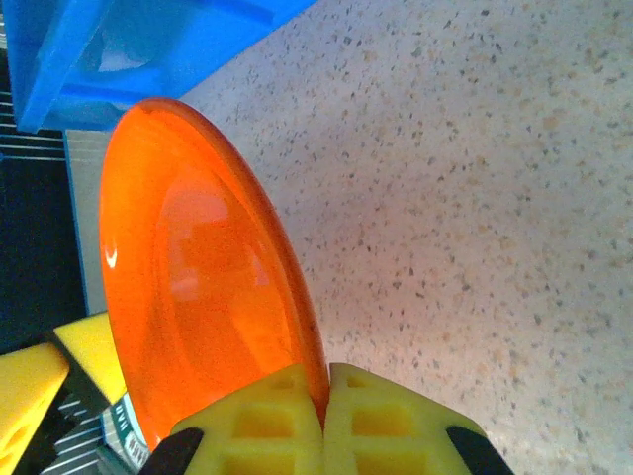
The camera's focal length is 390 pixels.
Prompt: What's the depth to the spot at (x=331, y=180)? (in cm) A rough figure will do. Just the number.
Response: 19

Prompt: The spot at (x=241, y=226) or the spot at (x=392, y=53): which one is farther away from the camera?
Response: spot at (x=392, y=53)

Prompt: How far off is the spot at (x=171, y=298) from whoever took this picture? (in cm) A rough figure will do. Just the number.
Response: 17

Prompt: In the actual world, the spot at (x=537, y=428) is how far from the spot at (x=171, y=298)? (in cm) A rough figure will do. Just the number.
Response: 15

Prompt: does the spot at (x=537, y=428) sit further than 17 cm away from the lens
Yes or no?
Response: No.

Prompt: Which is the closer of the two, the spot at (x=563, y=196) or the spot at (x=73, y=200)?
Response: spot at (x=563, y=196)

Prompt: How far are the spot at (x=392, y=53) and the spot at (x=73, y=200) from each other? (in cm) A rough figure will do. Just the number.
Response: 70

